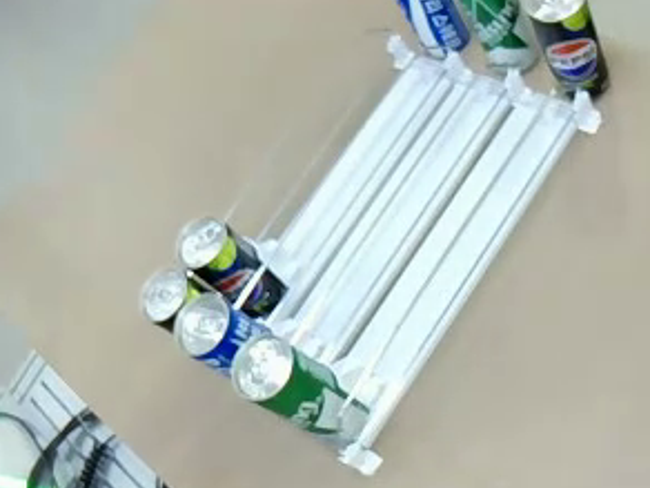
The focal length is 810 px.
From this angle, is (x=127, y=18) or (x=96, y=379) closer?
(x=96, y=379)

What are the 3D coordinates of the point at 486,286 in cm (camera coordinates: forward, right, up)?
(68.0, 13.7, -3.5)

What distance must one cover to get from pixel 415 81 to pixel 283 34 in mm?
224

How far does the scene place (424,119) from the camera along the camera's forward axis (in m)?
0.793

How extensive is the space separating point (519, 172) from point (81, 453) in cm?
67.5

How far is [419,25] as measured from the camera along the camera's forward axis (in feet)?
2.587

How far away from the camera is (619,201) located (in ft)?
2.149

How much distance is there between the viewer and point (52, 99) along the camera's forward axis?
2.940m

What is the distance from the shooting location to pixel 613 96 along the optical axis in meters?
0.704

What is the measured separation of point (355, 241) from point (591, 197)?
0.223 m

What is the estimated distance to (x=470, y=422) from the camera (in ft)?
2.073

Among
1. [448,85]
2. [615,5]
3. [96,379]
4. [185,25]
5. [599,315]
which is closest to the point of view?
[599,315]

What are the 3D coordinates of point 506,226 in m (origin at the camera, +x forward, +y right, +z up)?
(0.693, 0.157, 0.017)

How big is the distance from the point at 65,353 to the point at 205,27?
464 millimetres

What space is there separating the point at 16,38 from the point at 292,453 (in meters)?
3.170

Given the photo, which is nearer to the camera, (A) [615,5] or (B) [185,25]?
(B) [185,25]

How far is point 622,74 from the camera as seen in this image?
71.2 cm

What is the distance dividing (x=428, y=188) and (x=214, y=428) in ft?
0.993

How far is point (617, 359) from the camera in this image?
1.956 ft

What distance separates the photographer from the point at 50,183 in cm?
107.6

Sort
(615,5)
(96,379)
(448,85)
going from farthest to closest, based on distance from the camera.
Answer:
(615,5), (96,379), (448,85)

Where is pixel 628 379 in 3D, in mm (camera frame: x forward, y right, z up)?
(584, 232, -102)

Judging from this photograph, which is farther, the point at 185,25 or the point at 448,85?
the point at 185,25
